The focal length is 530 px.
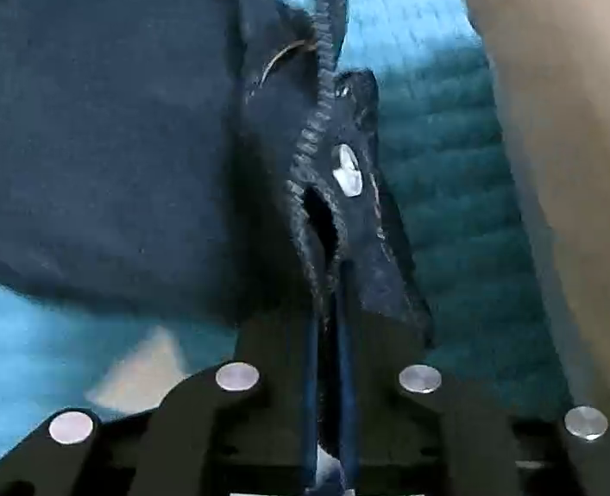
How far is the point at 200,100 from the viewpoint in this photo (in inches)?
7.65

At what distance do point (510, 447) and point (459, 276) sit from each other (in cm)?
11.3

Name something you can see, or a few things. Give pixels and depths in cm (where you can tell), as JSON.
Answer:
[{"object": "teal quilted bed", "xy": [430, 133], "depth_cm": 19.9}, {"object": "buttoned cuff", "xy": [344, 176]}]

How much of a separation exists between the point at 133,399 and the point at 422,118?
0.15 m

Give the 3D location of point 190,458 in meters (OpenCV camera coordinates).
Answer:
(-0.016, 0.030, 0.069)

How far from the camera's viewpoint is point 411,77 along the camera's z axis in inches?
8.24

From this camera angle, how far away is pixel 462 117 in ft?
0.66

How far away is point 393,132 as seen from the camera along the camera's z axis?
0.20m

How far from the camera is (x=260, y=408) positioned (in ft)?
0.27

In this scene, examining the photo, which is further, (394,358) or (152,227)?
(152,227)

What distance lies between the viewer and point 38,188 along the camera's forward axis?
183 millimetres

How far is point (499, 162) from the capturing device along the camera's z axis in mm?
191

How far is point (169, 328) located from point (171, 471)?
0.12 metres

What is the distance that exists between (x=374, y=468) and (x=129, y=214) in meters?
0.14

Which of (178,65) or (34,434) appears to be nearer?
(34,434)

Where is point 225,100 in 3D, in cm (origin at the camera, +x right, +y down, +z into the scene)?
(-3.0, -5.5, 19.3)

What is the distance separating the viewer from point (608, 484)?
59mm
